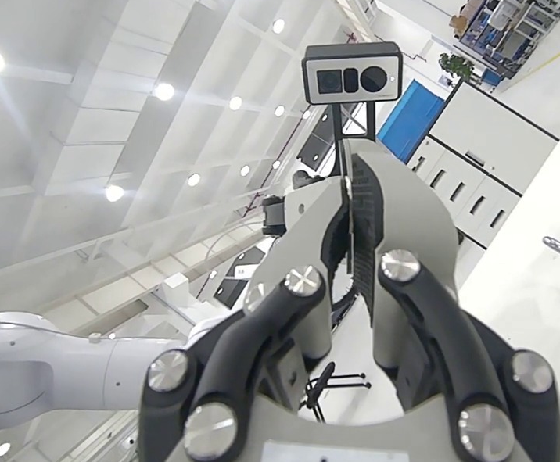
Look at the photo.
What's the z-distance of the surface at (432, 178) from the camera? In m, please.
1.98
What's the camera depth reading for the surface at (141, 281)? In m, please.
5.90
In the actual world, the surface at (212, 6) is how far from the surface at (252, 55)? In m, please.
1.03
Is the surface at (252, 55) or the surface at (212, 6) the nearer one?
surface at (212, 6)
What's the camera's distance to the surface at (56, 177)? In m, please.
4.01
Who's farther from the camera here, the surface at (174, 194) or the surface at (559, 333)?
surface at (174, 194)
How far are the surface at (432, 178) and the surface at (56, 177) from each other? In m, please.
3.71
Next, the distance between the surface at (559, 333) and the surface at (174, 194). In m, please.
5.77
